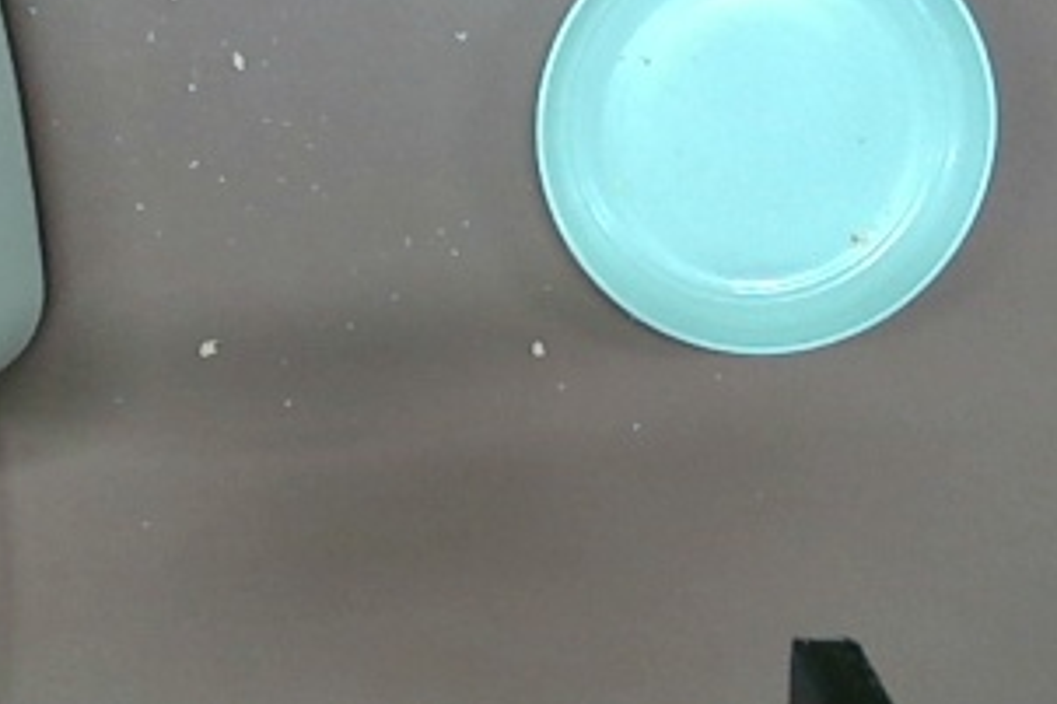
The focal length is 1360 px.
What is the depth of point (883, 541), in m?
0.625
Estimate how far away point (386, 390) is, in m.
0.620
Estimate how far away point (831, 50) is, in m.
0.591
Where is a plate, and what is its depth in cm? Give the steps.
Pixel: (768, 96)
Edges: (537, 126), (995, 126)
Apparent span = 995 - 537 = 458 px
Physical span ~ 19.7 cm
Distance = focal length * physical span / apparent span = 1360 * 19.7 / 458 = 58.5 cm
